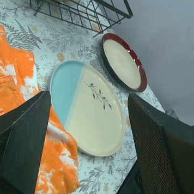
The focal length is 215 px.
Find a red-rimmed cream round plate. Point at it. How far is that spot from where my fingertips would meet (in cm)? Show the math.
Where the fingertips would meet: pixel (87, 97), depth ≈ 14.9 cm
Red-rimmed cream round plate: pixel (124, 63), depth ≈ 65.7 cm
Forward = object depth - fingertip depth = 65.7 - 14.9 = 50.8 cm
Right of the fingertips ≈ 10.7 cm
Down from the fingertips ≈ -4.2 cm
Distance = √(forward² + right² + down²) = √(50.8² + 10.7² + (-4.2)²) = 52.1 cm
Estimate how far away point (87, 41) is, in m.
0.58
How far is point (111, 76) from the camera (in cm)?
57.6
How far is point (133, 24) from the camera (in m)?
0.75
